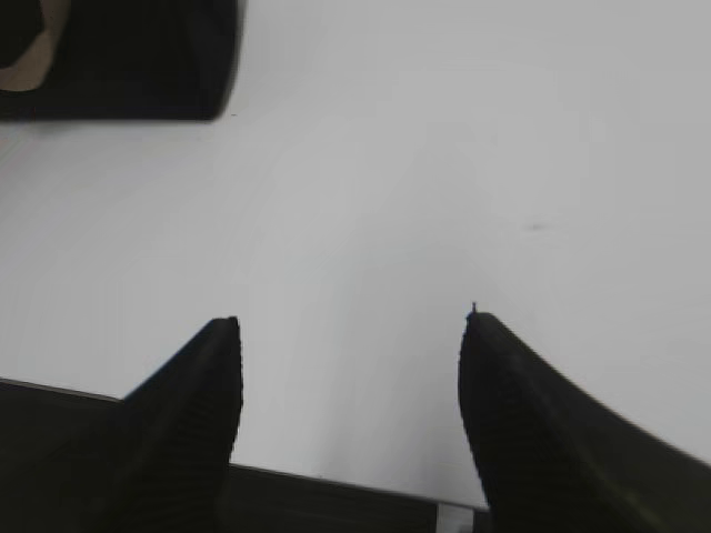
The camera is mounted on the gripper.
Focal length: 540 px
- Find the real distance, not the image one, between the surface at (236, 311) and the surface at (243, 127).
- 14.9 centimetres.
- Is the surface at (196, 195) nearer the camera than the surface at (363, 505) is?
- Nope.
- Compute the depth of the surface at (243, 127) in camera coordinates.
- 41.3 centimetres.
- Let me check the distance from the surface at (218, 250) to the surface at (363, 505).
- 18.1 centimetres.
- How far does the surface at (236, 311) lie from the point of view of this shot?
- 34.3 centimetres.
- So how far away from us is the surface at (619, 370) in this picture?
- 32.3 centimetres.
